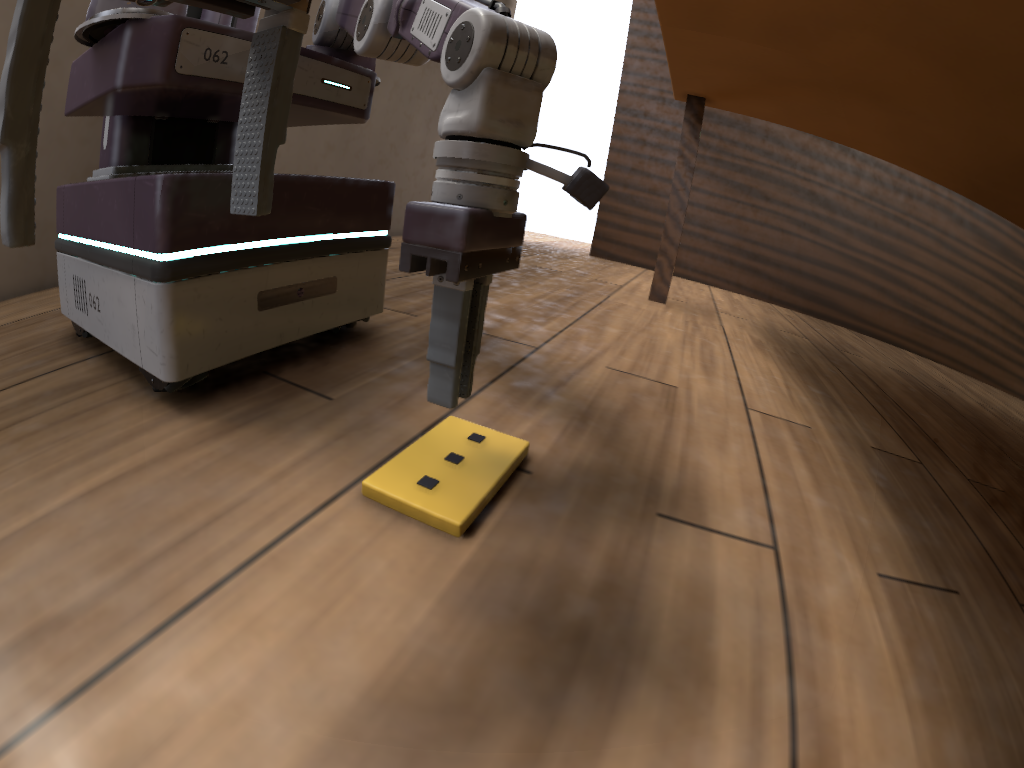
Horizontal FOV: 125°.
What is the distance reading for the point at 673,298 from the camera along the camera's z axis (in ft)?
5.350

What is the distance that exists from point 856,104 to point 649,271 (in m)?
1.613

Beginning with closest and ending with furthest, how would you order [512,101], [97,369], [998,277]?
[512,101] → [97,369] → [998,277]

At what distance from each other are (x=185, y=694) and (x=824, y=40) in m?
1.181

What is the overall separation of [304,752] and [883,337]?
293.2 centimetres

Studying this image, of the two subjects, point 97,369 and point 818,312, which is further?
point 818,312

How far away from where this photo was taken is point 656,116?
2197mm

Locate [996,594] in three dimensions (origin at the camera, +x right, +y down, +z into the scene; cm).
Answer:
(53.4, 23.2, 28.0)

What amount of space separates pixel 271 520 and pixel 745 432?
1.900 ft

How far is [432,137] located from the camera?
2082mm

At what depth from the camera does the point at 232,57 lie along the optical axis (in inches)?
14.42

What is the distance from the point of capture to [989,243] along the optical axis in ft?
5.270

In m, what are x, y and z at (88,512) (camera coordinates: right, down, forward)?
(-0.326, 0.099, 0.248)

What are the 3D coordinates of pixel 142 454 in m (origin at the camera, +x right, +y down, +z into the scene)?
(-0.334, 0.064, 0.331)

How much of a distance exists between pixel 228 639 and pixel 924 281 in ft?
10.027

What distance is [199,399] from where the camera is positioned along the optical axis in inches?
17.33

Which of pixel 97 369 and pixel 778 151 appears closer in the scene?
pixel 97 369

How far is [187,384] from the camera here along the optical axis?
0.443m

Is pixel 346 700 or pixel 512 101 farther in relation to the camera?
pixel 512 101

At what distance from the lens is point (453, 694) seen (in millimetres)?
211

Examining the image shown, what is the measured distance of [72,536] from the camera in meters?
0.222

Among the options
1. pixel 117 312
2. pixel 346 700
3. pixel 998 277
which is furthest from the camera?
pixel 998 277

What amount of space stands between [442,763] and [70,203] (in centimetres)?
76.4
